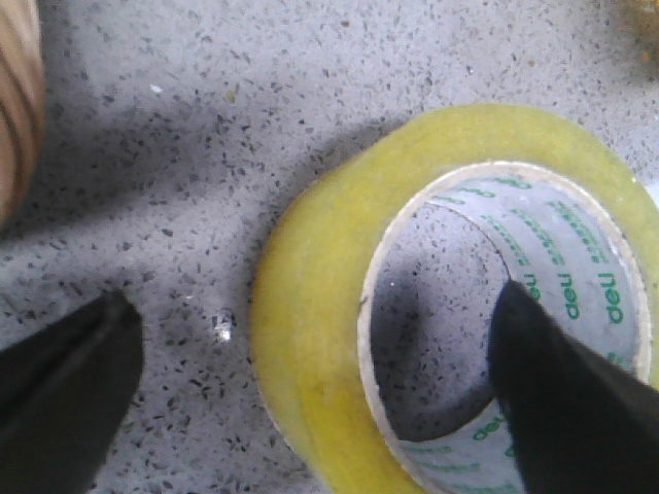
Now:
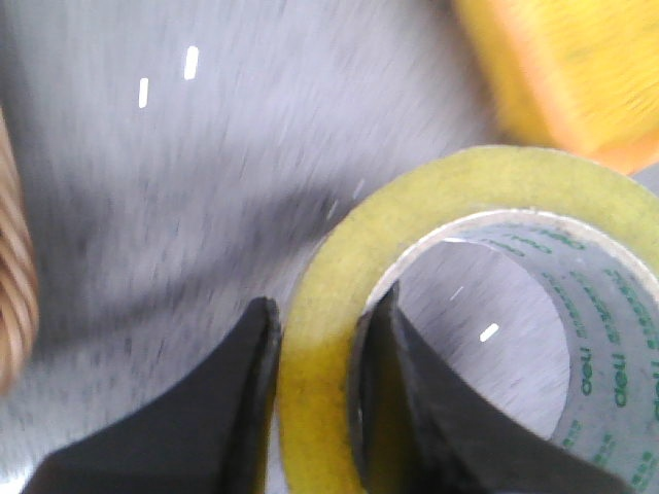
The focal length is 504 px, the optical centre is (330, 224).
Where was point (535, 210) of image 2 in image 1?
moved
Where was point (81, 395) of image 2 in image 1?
hidden
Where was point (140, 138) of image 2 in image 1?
out of view
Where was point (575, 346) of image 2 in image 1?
moved
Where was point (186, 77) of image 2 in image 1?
out of view
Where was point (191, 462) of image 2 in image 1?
on the gripper
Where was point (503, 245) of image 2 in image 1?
moved
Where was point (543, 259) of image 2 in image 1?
moved
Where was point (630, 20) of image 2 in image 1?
out of view
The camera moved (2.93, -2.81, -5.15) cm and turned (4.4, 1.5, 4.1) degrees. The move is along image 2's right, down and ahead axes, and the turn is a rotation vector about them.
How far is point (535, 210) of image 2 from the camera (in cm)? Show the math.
Same point in image 1: it moved, so can't triangulate
Depth by eye ≈ 11.7 cm
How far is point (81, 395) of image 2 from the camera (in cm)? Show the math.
Same point in image 1: hidden, so can't triangulate
Depth by eye ≈ 18.3 cm
